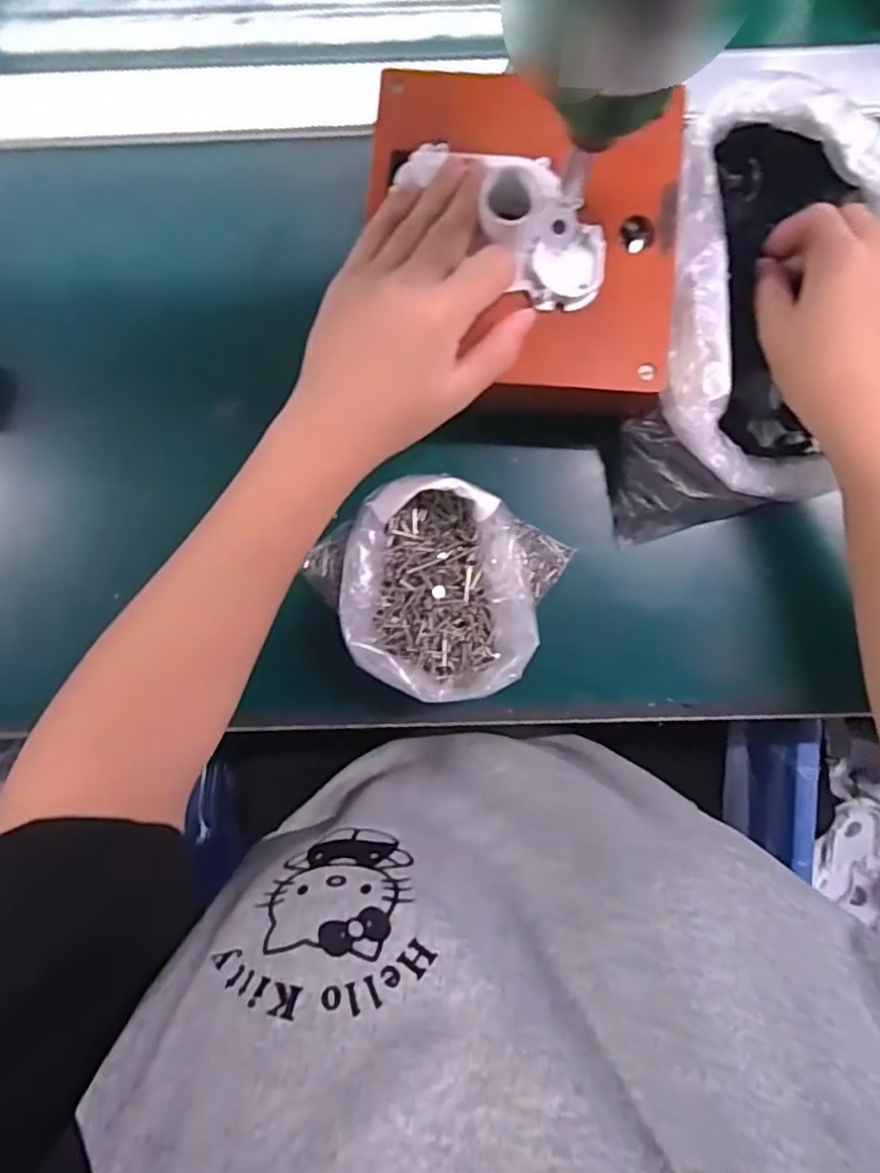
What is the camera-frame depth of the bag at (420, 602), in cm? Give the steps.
Edges: (323, 538), (522, 676)
Physical span parallel to the image plane ≈ 13.1 cm
Apparent span = √((522 − 323)² + (676 − 538)²) = 242 px
Focal length ≈ 680 px
Distance = focal length × physical span ÷ apparent span = 680 × 13.1 ÷ 242 = 36.8 cm
